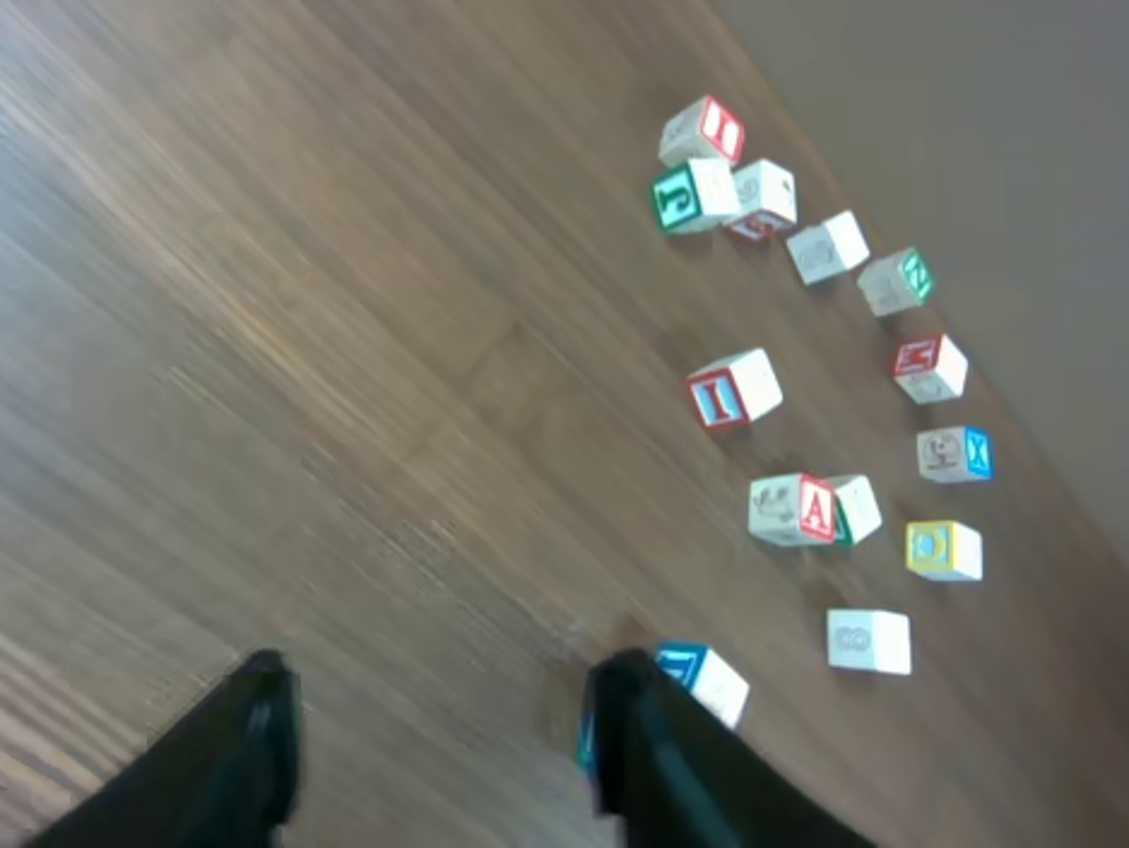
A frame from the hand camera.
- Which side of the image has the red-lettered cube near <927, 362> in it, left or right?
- right
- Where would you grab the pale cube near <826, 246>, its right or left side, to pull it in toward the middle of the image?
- left
